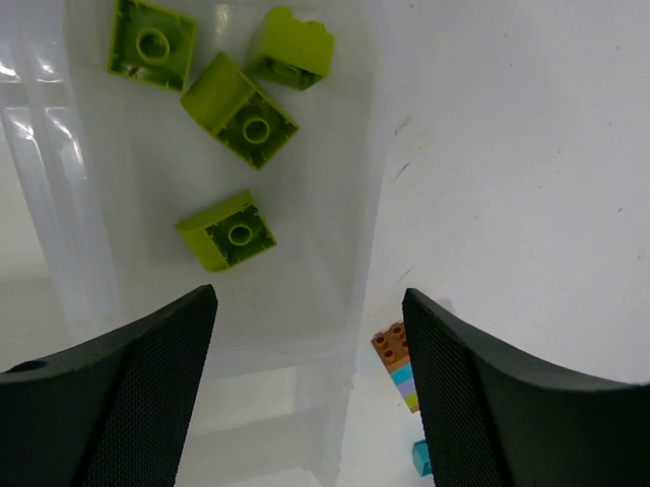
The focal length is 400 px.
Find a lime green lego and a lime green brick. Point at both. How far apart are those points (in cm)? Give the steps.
Lime green lego: at (154, 38), depth: about 16.7 cm
Lime green brick: at (289, 51), depth: about 17.5 cm
Offset across the image: about 5.7 cm
Depth offset = 17.5 - 16.7 = 0.8 cm
Straight-line distance = sqrt(offset across the image^2 + depth offset^2) = sqrt(5.7^2 + 0.8^2) = 5.8 cm
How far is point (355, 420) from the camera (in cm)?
38.5
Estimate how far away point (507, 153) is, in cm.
27.7
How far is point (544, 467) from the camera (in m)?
0.060
